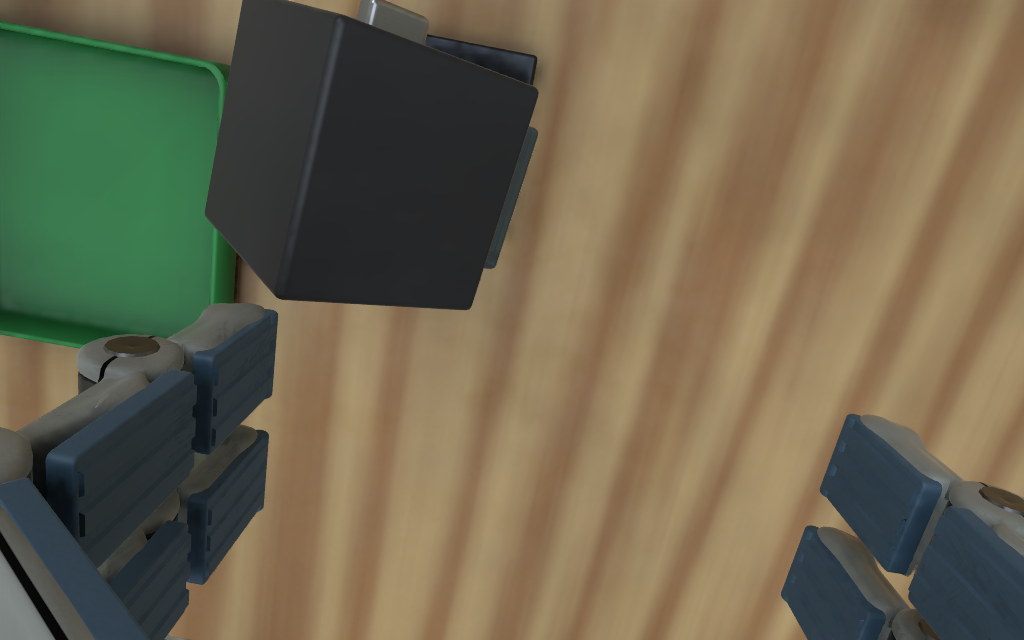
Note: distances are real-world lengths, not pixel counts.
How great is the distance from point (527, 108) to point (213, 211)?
0.305 ft

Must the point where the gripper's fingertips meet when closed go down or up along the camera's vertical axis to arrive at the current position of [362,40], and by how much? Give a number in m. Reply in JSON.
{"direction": "up", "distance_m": 0.089}

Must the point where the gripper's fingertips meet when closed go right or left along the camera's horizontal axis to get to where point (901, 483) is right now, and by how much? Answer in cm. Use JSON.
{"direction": "right", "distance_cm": 6.3}

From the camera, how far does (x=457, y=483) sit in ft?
1.27

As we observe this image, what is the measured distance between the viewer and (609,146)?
32.8 centimetres

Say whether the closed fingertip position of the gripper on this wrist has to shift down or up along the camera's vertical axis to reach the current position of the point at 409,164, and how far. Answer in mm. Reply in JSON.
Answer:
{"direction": "up", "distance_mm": 68}

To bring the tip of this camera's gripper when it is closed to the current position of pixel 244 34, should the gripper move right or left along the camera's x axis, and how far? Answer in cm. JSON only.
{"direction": "left", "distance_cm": 7.7}

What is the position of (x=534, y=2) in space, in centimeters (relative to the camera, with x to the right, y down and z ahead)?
(1.1, -14.8, 30.9)

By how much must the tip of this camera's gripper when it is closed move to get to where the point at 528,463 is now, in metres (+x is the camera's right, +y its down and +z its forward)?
(0.002, 0.052, 0.237)

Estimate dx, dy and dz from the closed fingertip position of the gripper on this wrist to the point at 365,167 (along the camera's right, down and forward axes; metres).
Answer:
(-0.041, -0.066, 0.006)

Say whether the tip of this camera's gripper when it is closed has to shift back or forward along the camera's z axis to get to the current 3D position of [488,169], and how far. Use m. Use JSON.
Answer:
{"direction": "forward", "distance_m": 0.027}

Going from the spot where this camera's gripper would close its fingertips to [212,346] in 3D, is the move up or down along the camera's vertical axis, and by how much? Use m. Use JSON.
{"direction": "up", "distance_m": 0.026}

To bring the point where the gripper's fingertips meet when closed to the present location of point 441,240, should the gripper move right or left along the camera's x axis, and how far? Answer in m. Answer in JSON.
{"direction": "left", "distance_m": 0.026}

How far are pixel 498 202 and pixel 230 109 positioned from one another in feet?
0.25

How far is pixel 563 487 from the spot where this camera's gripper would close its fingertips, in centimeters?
25.1

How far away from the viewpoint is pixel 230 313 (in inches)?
4.97

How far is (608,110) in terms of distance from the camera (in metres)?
0.32

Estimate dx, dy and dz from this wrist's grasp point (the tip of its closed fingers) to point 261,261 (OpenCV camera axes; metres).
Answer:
(-0.067, -0.045, 0.014)

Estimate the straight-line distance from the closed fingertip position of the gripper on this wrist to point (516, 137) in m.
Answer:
0.08

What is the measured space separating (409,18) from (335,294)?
0.07 m
